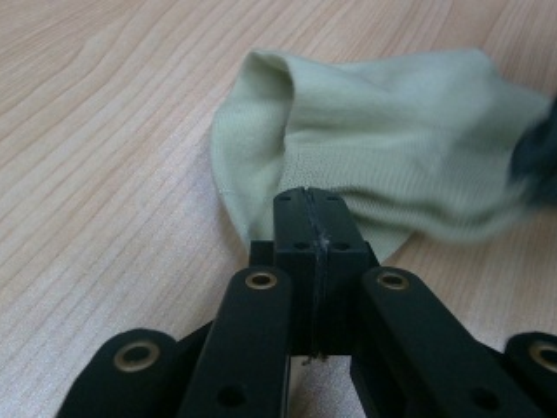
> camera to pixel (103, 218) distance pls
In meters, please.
About 0.114m.
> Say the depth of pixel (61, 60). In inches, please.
About 5.7in.
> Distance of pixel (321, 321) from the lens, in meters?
About 0.077m.
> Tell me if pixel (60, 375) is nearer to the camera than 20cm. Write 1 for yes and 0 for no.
1
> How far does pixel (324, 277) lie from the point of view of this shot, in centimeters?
About 7.6cm.
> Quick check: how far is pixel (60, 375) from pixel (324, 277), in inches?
About 2.8in.
